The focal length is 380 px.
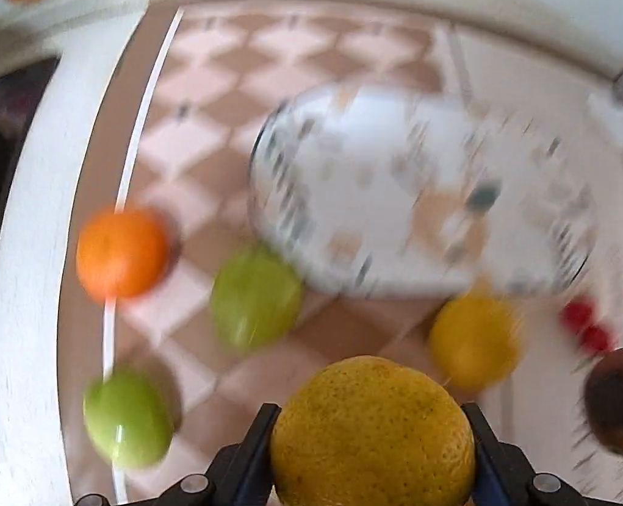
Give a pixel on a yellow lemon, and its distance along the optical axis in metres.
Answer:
[475, 341], 0.201 metres

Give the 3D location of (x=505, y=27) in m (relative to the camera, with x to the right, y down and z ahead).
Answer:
(0.226, -0.301, 0.366)

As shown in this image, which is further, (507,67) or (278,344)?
(507,67)

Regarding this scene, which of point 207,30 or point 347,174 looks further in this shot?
point 207,30

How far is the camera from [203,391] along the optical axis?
23.6 cm

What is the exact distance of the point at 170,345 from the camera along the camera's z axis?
0.796 ft

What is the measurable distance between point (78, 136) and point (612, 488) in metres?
0.619

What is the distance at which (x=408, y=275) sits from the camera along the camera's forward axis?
252 mm

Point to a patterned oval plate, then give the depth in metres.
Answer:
(414, 191), 0.280 metres

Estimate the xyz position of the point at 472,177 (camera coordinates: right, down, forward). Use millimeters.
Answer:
(132, -67, 289)

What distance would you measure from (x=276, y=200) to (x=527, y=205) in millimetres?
212

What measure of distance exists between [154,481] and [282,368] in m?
0.129

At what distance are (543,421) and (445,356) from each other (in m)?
0.137

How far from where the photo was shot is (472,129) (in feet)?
0.961

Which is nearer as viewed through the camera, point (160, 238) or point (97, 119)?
point (160, 238)

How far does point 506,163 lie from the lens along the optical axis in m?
0.296

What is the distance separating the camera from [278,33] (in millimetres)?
328

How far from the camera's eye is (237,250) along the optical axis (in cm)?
26.5

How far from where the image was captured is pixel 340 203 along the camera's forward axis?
0.892 ft
